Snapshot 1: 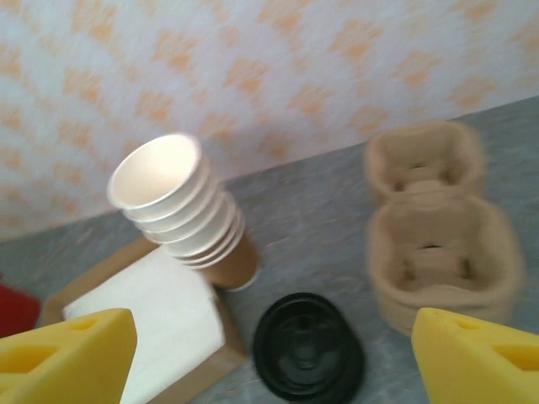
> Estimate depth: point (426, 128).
approximately 0.356 meters
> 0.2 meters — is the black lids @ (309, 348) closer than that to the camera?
no
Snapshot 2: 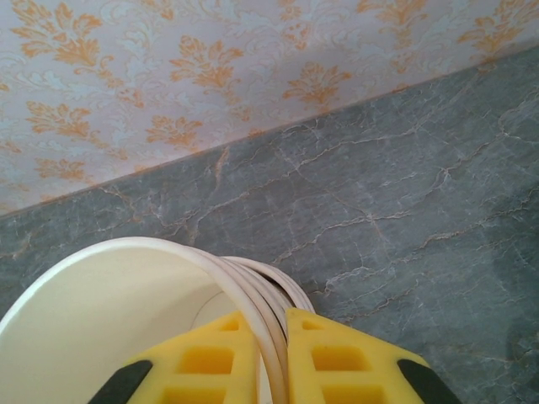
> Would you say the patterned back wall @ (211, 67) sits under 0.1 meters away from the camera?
no
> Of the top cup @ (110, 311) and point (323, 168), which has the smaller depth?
the top cup @ (110, 311)
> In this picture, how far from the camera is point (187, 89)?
approximately 0.268 meters
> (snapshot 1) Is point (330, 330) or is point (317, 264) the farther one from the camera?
point (317, 264)
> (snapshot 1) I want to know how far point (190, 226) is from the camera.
approximately 0.297 meters
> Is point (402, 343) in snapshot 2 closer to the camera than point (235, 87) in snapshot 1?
yes
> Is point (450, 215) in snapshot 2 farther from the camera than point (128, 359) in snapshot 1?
yes
